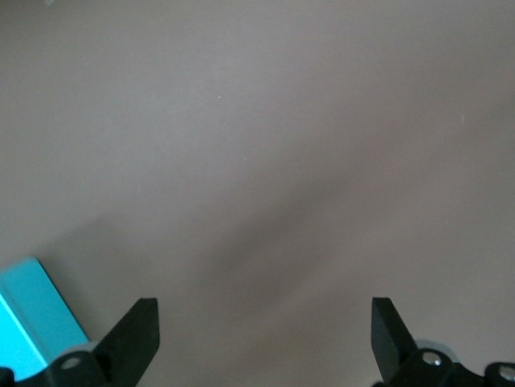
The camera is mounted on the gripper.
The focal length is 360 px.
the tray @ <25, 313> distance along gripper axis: 22.0 cm.
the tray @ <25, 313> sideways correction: Left 28.0 cm.
